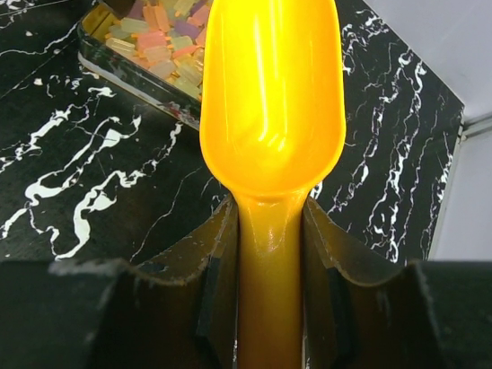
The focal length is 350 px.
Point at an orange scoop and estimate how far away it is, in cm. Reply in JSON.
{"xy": [273, 82], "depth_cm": 16.3}
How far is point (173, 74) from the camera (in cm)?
37.2
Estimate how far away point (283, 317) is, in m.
0.119
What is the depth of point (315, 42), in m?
0.164
